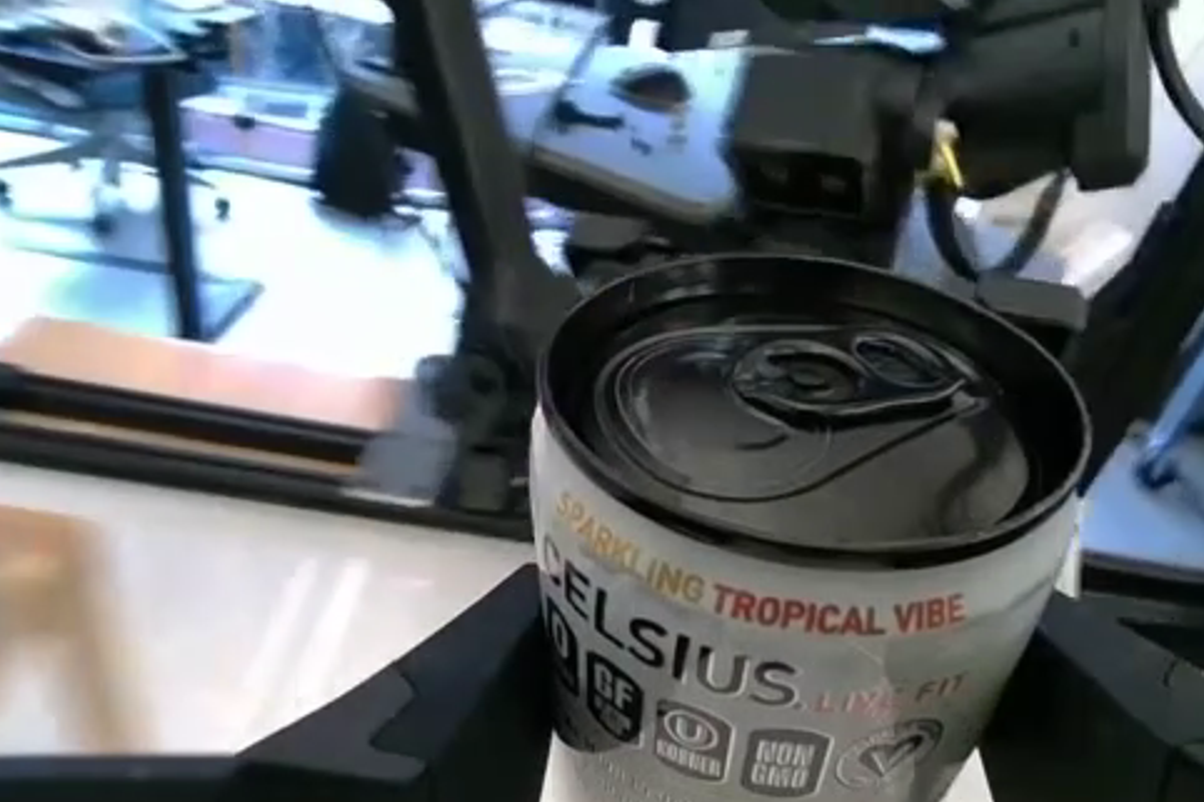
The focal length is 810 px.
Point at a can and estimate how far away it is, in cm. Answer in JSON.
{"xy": [813, 430], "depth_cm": 7.8}
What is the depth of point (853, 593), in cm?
6.5
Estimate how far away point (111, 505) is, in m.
0.480
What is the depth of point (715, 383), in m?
0.083
